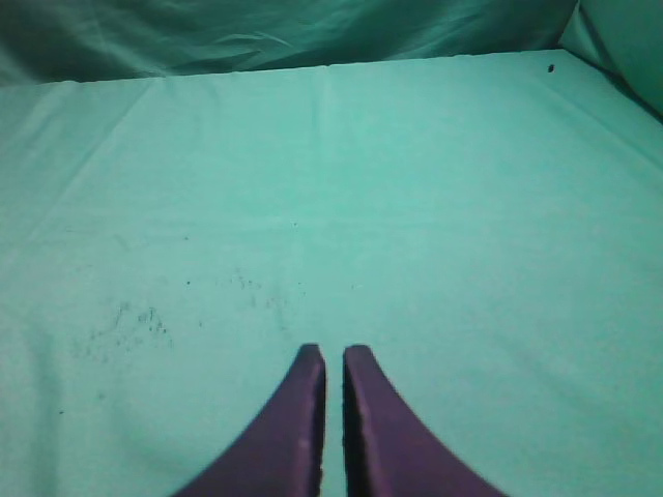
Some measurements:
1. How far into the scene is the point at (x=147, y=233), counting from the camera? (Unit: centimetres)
roughly 41.2 centimetres
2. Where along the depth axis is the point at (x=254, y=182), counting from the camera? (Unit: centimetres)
roughly 46.0 centimetres
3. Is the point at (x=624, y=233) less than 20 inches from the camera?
yes
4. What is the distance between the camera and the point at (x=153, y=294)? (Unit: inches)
roughly 13.9 inches
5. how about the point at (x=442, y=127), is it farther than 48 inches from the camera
no
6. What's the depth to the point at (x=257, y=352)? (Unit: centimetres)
roughly 30.5 centimetres
